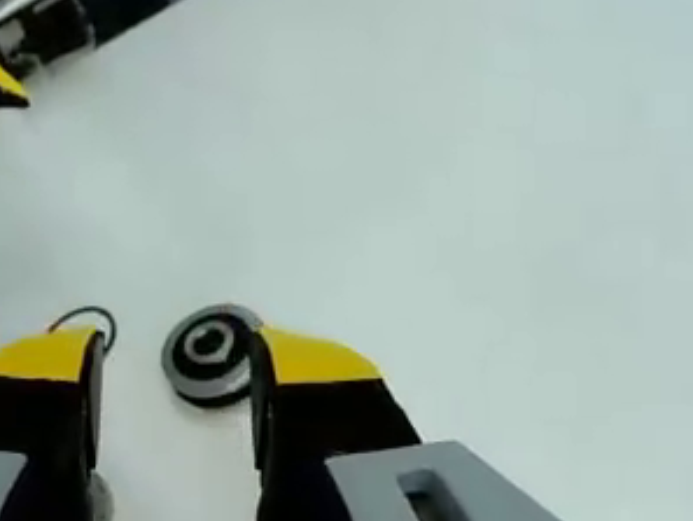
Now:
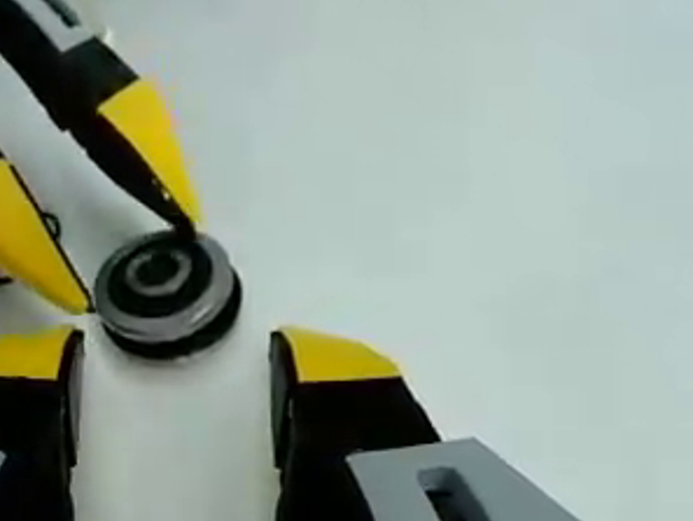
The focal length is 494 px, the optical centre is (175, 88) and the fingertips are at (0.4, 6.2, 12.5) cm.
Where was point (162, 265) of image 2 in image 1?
[211, 337]
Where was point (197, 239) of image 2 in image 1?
[232, 310]
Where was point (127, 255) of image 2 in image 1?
[183, 332]
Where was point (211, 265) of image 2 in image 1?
[248, 331]
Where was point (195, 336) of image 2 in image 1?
[241, 388]
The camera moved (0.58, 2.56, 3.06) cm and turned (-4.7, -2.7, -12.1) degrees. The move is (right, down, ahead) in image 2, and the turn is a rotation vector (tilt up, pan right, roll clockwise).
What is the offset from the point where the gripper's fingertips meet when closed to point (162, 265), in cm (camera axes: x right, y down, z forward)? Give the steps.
In image 1: (211, 337)
Lens distortion: too large to triangulate
Depth: about 13.9 cm
Right of the camera: about -0.4 cm
Down from the camera: about 5.2 cm
Offset = (right, down, depth) - fingertips = (-0.4, 5.2, 13.9) - (0.4, 6.2, 12.5) = (-0.8, -1.0, 1.4) cm
Between the fingers? maybe
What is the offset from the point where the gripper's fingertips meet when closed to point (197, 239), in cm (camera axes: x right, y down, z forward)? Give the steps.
In image 1: (232, 310)
Lens distortion: too large to triangulate
Depth: about 14.6 cm
Right of the camera = (x - centre x) * depth / focal length = (197 - 175) * 14.6 / 494 = 0.7 cm
Down from the camera = (y - centre y) * depth / focal length = (239 - 88) * 14.6 / 494 = 4.5 cm
Offset = (right, down, depth) - fingertips = (0.7, 4.5, 14.6) - (0.4, 6.2, 12.5) = (0.3, -1.7, 2.1) cm
Between the fingers? no
